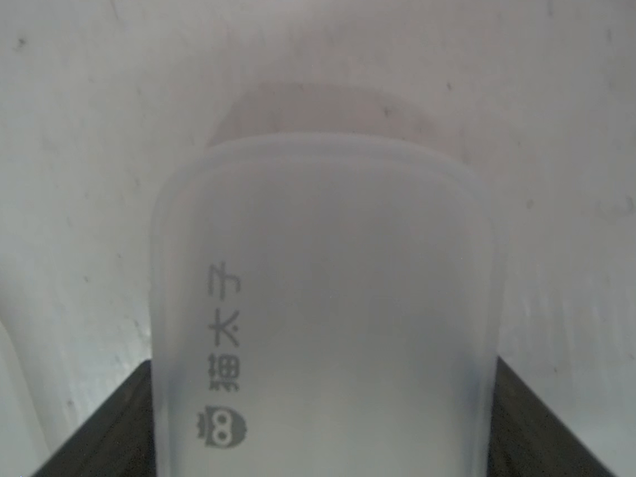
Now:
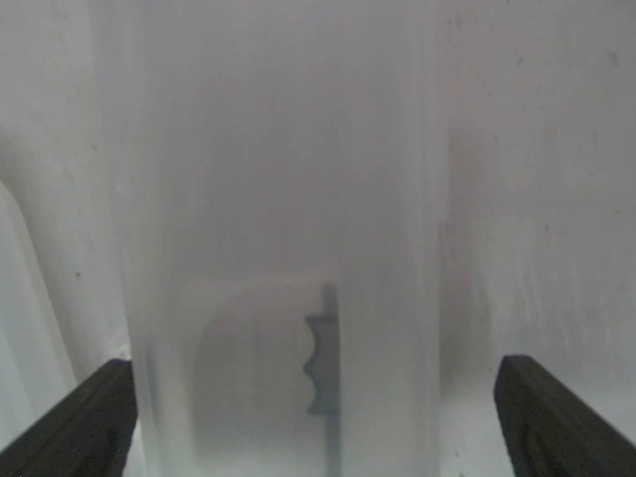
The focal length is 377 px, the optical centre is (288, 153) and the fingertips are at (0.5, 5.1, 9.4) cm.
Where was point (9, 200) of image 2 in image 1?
out of view
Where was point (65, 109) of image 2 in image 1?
[57, 240]
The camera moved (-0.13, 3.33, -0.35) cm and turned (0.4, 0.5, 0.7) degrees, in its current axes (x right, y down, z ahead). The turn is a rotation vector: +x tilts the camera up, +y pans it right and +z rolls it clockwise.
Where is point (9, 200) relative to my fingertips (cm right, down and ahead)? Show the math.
Match in image 1: out of view, so can't triangulate
Depth by eye ≈ 10.3 cm
Right of the camera = (x − centre x) × depth ÷ focal length = (9 − 288) × 10.3 ÷ 377 = -7.6 cm
Down from the camera = (y − centre y) × depth ÷ focal length = (200 − 153) × 10.3 ÷ 377 = 1.3 cm
From the fingertips = (right, down, depth) − fingertips = (-7.6, 1.3, 10.3) − (0.5, 5.1, 9.4) = (-8.1, -3.8, 0.9) cm
Between the fingers? no
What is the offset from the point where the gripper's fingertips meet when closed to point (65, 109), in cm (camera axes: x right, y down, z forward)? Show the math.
Match in image 1: (57, 240)
Lens distortion: small
Corrected for the turn = (57, 240) rotated by (-0.4, -0.5, -0.7) degrees = (53, 246)
Disparity in y = 246 − 109 = 137 px
Pixels from centre = 246 − 153 = 93 px
Depth = (focal length × move down − pixels from centre × move ahead) ÷ disparity = (377 × 3.33 − 93 × (-0.35)) ÷ 137 = (1255.41 − (-32.55)) ÷ 137 = 1287.96 ÷ 137 = 9.4 cm
Right of the camera = (x − centre x) × depth ÷ focal length = (65 − 288) × 9.4 ÷ 377 = -5.6 cm
Down from the camera = (y − centre y) × depth ÷ focal length = (109 − 153) × 9.4 ÷ 377 = -1.1 cm
From the fingertips = (right, down, depth) − fingertips = (-5.6, -1.1, 9.4) − (0.5, 5.1, 9.4) = (-6.1, -6.2, 0.0) cm
Between the fingers? no
